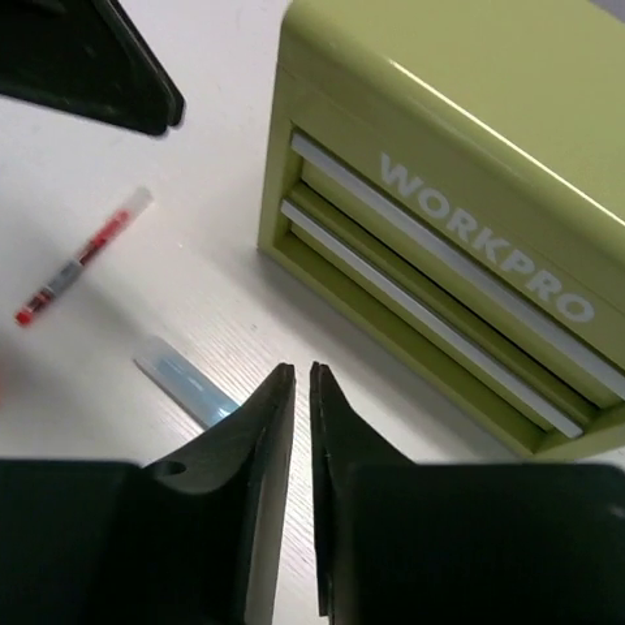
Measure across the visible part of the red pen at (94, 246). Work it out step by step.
Physical span ~ 14.2 cm
Opposite edges: (19, 324), (148, 191)
Span in the image = sqrt((148 - 19)**2 + (324 - 191)**2) = 185 px
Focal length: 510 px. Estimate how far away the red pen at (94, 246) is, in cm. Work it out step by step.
Depth = focal length * physical span / span in the image = 510 * 14.2 / 185 = 39.1 cm
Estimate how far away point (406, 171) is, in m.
0.25
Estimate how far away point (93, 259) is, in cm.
38.5
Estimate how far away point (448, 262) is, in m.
0.28
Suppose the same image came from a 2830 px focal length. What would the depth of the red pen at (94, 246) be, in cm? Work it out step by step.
Depth = focal length * physical span / span in the image = 2830 * 14.2 / 185 = 217.2 cm
